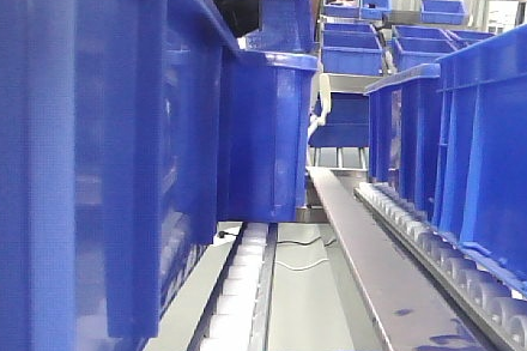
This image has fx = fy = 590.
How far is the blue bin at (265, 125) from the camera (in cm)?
59.4
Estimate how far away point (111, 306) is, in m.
0.22
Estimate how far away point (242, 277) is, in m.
0.45
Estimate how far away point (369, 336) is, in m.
0.34
